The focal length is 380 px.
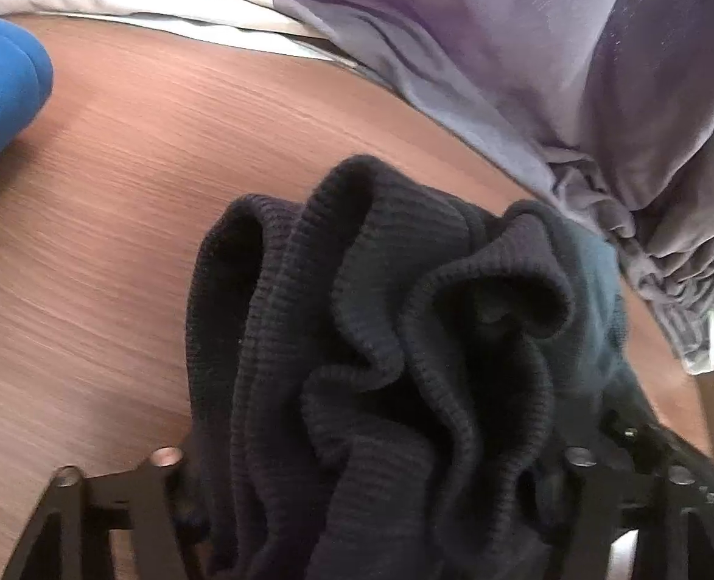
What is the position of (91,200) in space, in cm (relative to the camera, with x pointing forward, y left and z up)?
(13.2, 11.8, 3.9)

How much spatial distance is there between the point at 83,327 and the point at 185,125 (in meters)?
0.124

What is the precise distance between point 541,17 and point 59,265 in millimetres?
327

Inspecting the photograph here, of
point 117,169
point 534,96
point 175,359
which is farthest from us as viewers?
point 534,96

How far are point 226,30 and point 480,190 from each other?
9.77 inches

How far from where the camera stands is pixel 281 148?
203 millimetres

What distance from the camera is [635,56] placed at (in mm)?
239

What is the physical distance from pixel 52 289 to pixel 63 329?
0.018 m

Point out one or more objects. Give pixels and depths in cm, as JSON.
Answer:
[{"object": "wooden table", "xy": [103, 239], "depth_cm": 12.8}]

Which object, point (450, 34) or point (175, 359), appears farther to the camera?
point (450, 34)

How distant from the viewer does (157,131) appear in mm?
166

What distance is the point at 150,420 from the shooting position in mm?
108

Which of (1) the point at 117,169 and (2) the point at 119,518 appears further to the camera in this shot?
(1) the point at 117,169

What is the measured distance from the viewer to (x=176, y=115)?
0.581 feet

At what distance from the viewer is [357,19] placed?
0.257 metres

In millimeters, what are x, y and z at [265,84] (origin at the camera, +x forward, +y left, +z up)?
(228, 65, 143)

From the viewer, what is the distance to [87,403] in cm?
9.9

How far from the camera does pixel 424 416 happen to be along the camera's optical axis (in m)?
0.077
